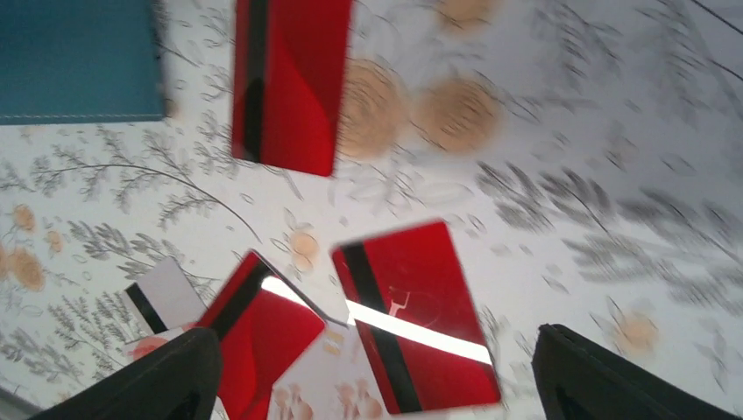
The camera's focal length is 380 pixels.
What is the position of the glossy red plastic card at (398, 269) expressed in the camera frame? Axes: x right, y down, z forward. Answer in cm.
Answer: 1.1, 2.4, 16.2
